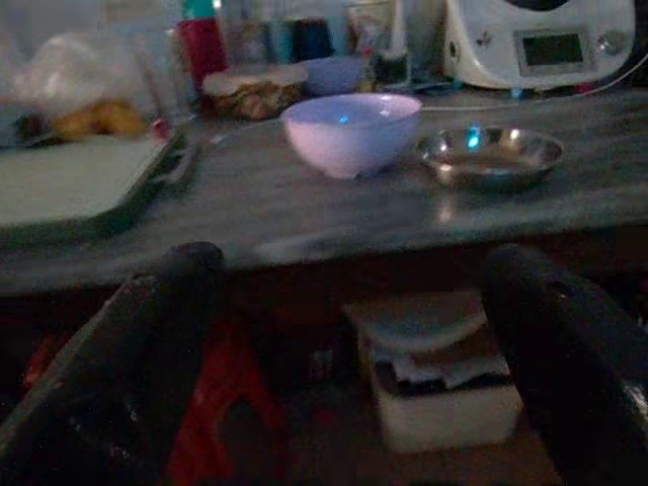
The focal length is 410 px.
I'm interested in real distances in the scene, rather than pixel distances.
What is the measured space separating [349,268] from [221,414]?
15.15 inches

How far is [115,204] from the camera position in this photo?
13.34 inches

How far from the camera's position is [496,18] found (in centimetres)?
63.4

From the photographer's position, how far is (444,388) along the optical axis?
0.759m

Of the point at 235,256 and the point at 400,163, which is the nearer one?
the point at 235,256

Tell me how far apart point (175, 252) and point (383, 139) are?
0.970 ft

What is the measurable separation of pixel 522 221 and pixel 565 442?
0.265 meters

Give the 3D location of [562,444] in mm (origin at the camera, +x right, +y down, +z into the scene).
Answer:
(41, 34, 70)

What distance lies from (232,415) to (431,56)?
2.416 ft

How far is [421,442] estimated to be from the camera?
860 millimetres

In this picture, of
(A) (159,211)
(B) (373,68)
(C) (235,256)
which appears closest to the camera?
(C) (235,256)

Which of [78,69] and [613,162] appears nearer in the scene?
[613,162]

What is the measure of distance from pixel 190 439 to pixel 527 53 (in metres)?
0.737

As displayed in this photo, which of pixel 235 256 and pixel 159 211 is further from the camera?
pixel 159 211

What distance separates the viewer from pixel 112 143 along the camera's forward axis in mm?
503

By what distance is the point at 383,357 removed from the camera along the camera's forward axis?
30.29 inches

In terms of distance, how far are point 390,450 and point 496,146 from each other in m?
0.702

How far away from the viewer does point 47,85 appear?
531 mm

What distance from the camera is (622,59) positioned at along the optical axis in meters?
0.615

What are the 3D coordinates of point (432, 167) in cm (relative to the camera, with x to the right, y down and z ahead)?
(9.5, -6.6, 36.1)

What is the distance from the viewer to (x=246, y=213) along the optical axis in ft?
1.151

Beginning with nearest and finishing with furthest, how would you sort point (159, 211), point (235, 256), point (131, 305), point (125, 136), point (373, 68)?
point (131, 305) < point (235, 256) < point (159, 211) < point (125, 136) < point (373, 68)

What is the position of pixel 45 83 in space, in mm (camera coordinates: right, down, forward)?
(-363, -208, 535)
